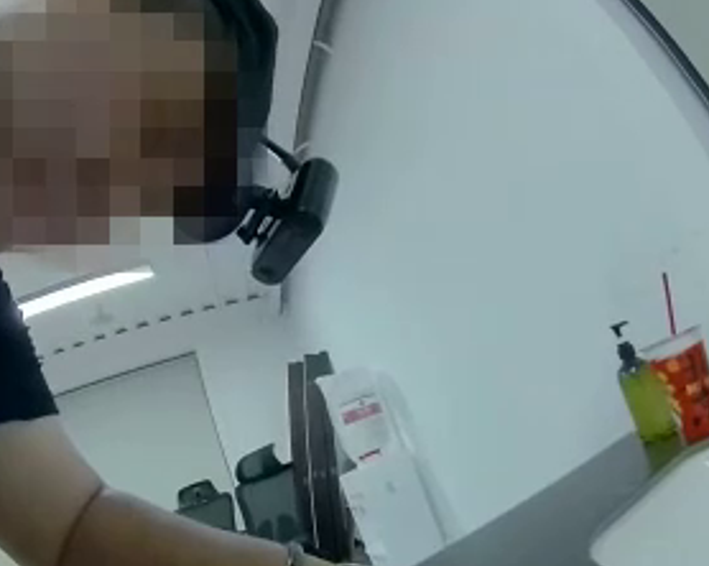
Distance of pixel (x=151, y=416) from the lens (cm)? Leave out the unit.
391.6
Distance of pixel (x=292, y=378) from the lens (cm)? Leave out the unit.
296.8
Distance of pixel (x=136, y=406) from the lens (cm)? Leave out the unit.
393.6
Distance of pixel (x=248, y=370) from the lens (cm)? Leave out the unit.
418.9
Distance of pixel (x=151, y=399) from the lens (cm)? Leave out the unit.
399.5
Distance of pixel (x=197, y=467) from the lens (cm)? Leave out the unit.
374.3
